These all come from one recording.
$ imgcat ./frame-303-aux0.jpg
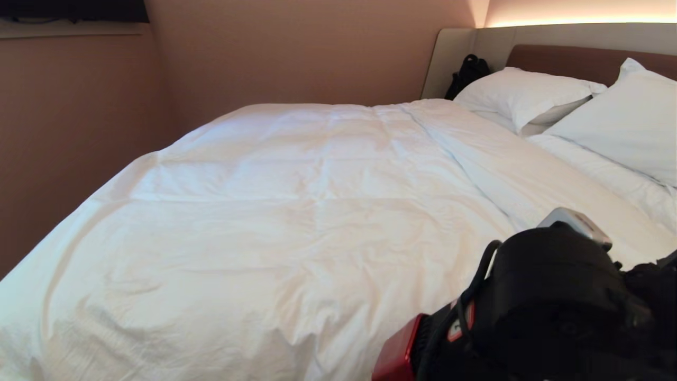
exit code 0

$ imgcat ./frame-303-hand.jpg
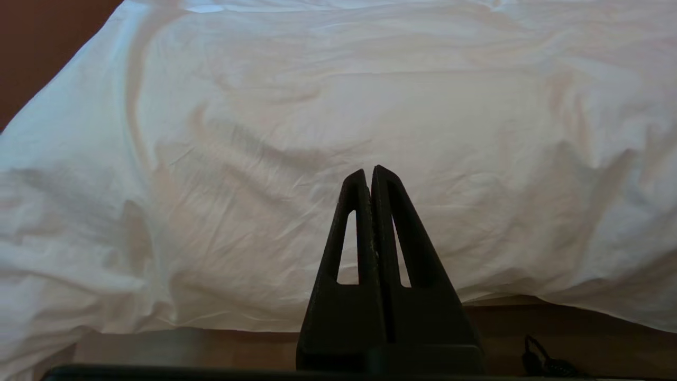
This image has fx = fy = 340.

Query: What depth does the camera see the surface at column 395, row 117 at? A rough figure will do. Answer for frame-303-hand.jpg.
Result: The estimated depth of the surface at column 395, row 117 from the camera is 36cm.
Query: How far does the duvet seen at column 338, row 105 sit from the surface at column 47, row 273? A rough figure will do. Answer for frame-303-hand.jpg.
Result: Going straight from the surface at column 47, row 273 to the duvet seen at column 338, row 105 covers 36cm.
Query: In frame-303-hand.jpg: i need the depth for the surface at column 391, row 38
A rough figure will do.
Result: The camera is separated from the surface at column 391, row 38 by 47cm.
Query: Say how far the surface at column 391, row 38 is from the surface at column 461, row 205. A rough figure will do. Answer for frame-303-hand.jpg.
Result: The straight-line distance between the surface at column 391, row 38 and the surface at column 461, row 205 is 27cm.
